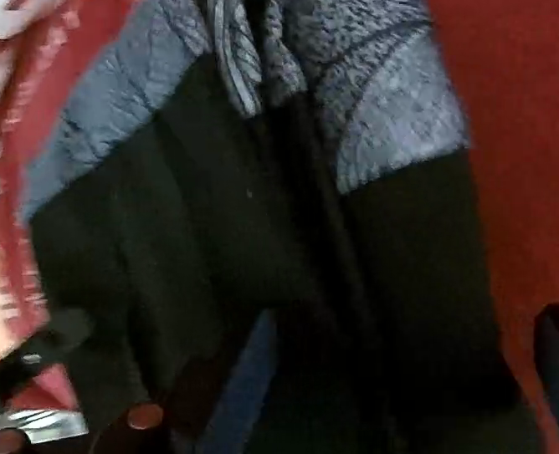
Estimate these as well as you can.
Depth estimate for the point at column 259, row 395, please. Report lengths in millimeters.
109 millimeters
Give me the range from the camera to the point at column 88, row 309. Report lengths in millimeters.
240 millimeters
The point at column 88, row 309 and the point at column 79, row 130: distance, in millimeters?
88 millimeters
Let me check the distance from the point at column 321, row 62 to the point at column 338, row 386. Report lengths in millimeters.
76 millimeters
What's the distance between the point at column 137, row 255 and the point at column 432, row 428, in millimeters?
115 millimeters
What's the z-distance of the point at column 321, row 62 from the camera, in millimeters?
115 millimeters
